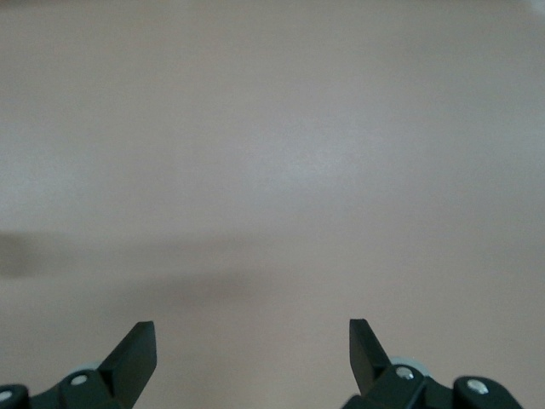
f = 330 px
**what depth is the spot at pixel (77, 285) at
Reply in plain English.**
60.1 cm or so.

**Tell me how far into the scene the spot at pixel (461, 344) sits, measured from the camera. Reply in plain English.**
That's 63.5 cm.

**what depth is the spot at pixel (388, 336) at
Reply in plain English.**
62.9 cm or so.

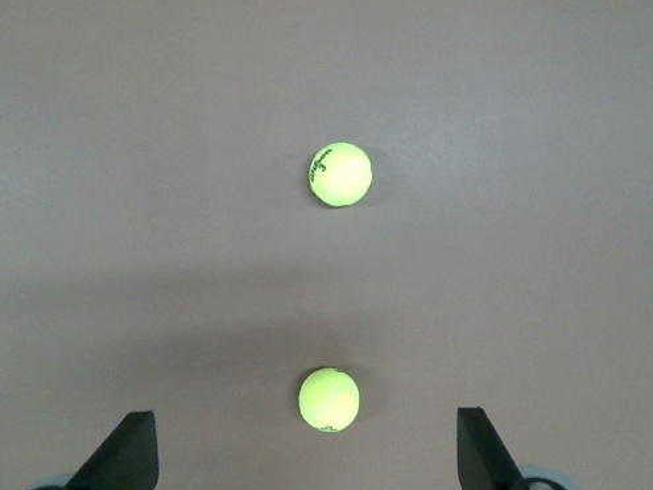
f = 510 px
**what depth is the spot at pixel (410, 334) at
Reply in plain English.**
59.9 cm or so.

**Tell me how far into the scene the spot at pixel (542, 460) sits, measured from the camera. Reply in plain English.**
That's 61.2 cm.

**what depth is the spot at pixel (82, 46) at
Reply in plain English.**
57.0 cm or so.

